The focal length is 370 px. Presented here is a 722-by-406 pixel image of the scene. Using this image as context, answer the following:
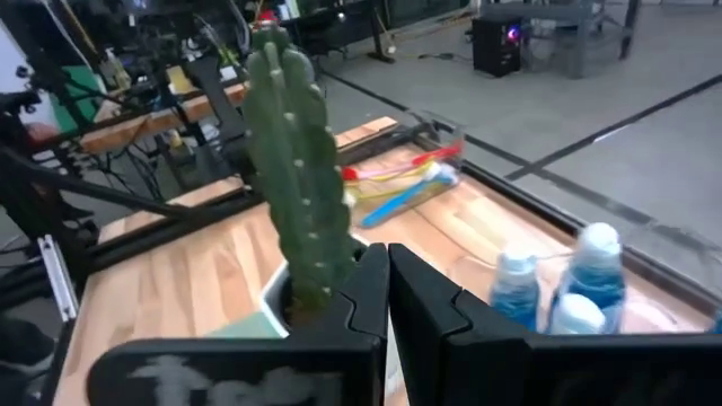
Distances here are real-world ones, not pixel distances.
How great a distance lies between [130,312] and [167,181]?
7.781ft

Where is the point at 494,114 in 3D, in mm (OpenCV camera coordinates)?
(1036, -648, 2792)

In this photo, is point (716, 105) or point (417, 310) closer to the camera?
point (417, 310)

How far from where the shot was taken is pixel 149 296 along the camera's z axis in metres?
0.610

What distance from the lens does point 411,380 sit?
0.272ft

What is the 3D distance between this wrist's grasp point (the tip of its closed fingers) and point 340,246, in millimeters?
206

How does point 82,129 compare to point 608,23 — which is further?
point 608,23

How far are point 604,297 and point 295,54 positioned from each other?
12.64 inches

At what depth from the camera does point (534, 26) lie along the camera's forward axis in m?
3.222

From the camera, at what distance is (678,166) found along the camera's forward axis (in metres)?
1.878

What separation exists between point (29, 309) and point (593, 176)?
7.470 ft

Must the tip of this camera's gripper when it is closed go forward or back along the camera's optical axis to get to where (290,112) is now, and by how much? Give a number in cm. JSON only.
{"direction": "forward", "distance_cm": 14.5}

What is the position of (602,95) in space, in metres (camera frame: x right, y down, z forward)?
(1.807, -0.770, 2.689)

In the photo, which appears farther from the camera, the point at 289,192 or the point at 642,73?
the point at 642,73

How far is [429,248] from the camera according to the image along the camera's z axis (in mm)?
569

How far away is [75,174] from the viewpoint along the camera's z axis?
1559 mm

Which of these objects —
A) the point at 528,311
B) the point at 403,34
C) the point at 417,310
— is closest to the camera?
the point at 417,310

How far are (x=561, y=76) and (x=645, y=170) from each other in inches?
60.61

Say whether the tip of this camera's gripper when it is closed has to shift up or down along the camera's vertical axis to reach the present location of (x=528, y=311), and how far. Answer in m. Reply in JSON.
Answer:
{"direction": "down", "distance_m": 0.078}

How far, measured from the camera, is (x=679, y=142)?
2.035 metres

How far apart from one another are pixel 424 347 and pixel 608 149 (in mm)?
2527

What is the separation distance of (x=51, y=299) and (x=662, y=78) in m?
3.658

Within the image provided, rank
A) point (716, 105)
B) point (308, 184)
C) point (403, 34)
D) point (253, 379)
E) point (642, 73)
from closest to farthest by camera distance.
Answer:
point (253, 379)
point (308, 184)
point (716, 105)
point (642, 73)
point (403, 34)

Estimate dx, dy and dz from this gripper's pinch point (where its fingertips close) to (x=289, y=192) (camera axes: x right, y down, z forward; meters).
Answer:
(-0.064, -0.024, 0.172)

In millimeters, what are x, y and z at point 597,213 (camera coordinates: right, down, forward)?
(1121, 68, 1712)

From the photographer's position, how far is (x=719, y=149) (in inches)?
75.69

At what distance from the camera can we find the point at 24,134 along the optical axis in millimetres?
1487
